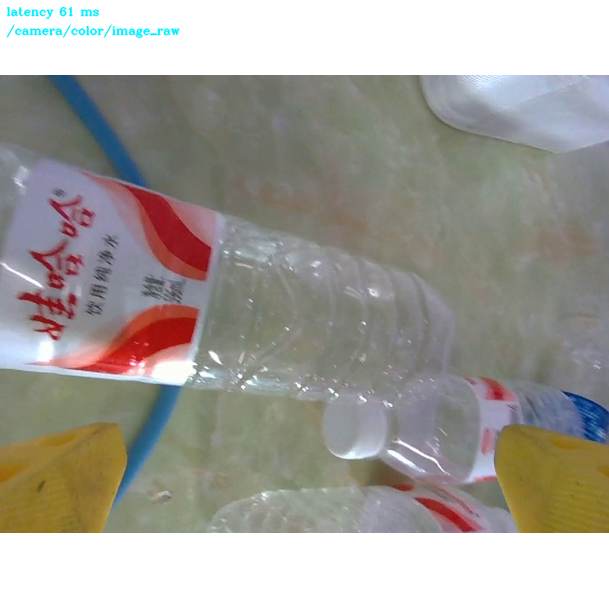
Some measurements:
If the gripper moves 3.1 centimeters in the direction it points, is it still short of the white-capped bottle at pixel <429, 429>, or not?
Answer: Yes
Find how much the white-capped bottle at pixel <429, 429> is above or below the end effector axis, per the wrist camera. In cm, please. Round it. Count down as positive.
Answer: 8
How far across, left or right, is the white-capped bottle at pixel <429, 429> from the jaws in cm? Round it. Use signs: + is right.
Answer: 6
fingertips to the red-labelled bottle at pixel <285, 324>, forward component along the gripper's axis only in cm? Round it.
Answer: 3
